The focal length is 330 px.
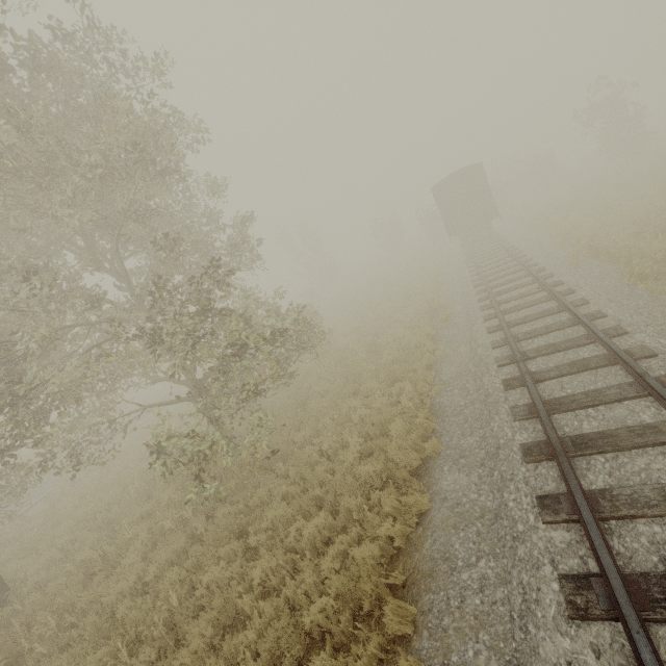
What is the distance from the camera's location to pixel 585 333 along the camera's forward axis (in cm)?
741

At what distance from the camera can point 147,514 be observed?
985 cm

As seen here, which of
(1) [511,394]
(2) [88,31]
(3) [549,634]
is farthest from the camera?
(2) [88,31]

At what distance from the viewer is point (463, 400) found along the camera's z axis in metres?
7.46

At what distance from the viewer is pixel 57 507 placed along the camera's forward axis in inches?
540

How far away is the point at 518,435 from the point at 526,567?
7.31 ft

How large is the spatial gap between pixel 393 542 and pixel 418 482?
114 cm

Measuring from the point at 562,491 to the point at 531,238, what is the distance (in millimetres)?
17500

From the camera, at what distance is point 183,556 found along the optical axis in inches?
299

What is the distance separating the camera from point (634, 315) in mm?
7301

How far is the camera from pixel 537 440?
523 cm

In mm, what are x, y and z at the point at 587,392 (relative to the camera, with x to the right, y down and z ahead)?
(4334, 1019, 5672)

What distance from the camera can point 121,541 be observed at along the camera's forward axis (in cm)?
885

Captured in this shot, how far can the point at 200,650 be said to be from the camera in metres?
4.94

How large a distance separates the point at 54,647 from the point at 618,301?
14.4 metres

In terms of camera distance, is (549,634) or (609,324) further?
(609,324)

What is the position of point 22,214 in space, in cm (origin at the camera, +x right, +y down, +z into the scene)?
(-693, -263, 743)

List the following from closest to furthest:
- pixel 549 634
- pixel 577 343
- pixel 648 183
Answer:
1. pixel 549 634
2. pixel 577 343
3. pixel 648 183

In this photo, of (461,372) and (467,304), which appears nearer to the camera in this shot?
(461,372)

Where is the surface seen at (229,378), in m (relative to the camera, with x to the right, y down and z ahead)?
(-2.47, 1.08, 7.95)

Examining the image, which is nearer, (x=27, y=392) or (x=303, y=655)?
(x=303, y=655)
